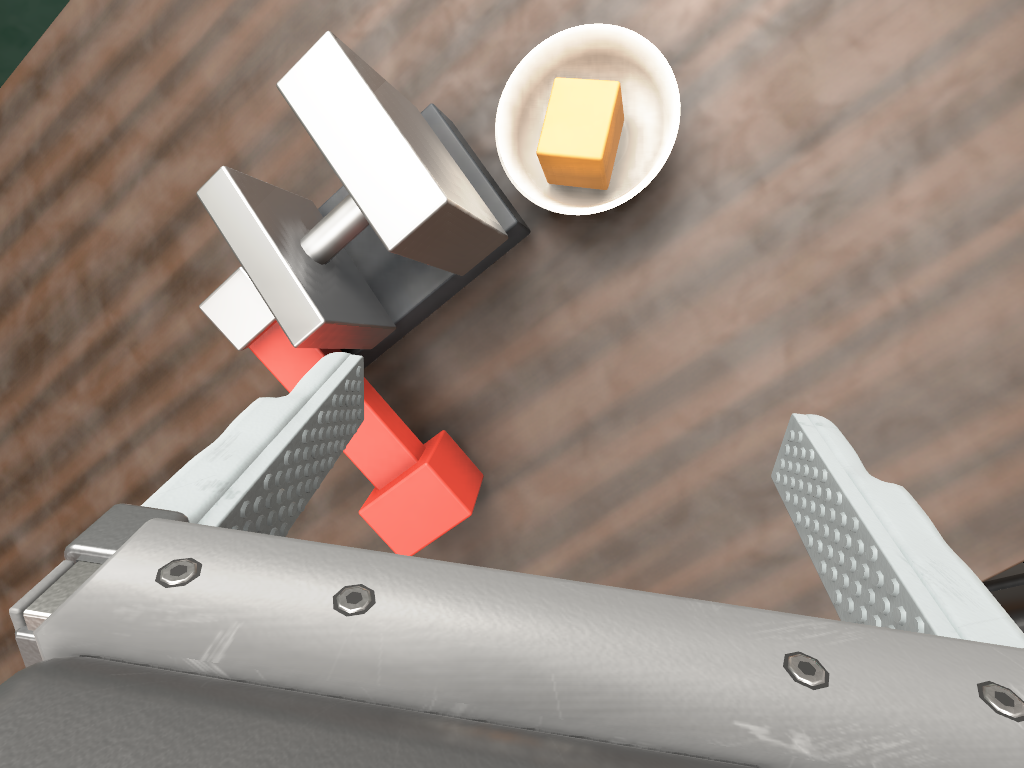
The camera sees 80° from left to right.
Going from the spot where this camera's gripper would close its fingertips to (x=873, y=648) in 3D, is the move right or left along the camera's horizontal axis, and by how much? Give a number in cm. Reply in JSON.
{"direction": "right", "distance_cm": 2.6}

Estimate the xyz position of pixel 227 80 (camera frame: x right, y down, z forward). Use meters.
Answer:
(-0.224, -0.239, 0.482)

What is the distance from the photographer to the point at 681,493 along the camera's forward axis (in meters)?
0.40

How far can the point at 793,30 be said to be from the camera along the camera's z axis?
36.5 cm

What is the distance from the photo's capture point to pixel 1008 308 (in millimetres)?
340

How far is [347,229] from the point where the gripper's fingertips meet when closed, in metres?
0.24

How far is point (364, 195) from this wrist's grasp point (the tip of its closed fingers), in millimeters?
193

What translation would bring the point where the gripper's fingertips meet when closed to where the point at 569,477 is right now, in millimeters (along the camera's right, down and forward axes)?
(24, 55, 254)

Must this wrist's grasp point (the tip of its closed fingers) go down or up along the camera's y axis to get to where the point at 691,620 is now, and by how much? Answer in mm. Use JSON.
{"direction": "down", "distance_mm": 19}

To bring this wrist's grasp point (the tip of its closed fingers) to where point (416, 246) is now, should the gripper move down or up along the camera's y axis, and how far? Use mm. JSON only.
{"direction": "up", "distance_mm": 79}

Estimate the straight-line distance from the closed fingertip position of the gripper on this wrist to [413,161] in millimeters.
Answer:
185

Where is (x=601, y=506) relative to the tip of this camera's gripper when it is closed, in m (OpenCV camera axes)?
(0.045, 0.074, 0.249)

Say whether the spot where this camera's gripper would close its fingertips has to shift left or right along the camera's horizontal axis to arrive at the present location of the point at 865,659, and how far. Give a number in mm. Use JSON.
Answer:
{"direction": "right", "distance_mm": 25}

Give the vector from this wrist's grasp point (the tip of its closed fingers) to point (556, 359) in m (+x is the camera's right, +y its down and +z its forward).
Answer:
(0.015, -0.025, 0.253)

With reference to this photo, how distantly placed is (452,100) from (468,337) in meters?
0.17

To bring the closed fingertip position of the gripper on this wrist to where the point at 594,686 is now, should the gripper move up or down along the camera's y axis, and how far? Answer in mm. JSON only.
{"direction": "down", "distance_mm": 22}

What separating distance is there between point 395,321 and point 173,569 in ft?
1.14

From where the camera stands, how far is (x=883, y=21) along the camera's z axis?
351 mm

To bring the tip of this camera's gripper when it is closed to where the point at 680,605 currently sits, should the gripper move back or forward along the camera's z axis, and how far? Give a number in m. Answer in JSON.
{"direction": "back", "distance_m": 0.090}

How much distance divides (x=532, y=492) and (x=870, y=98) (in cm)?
31.7
